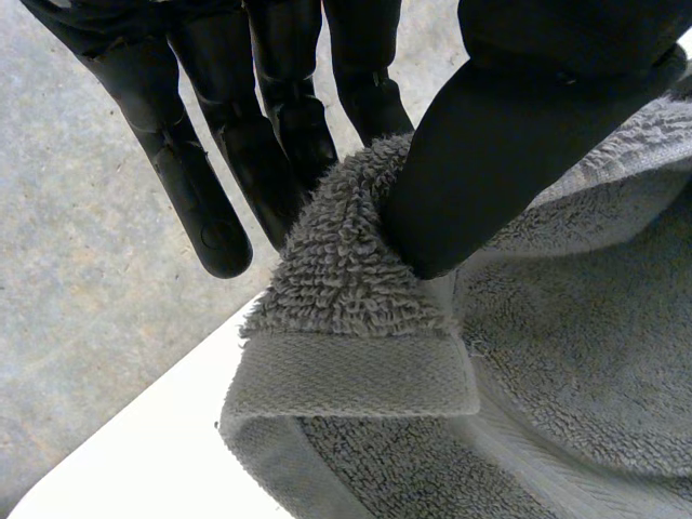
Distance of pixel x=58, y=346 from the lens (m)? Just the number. 0.547
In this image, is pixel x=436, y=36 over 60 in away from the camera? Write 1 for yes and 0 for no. 0
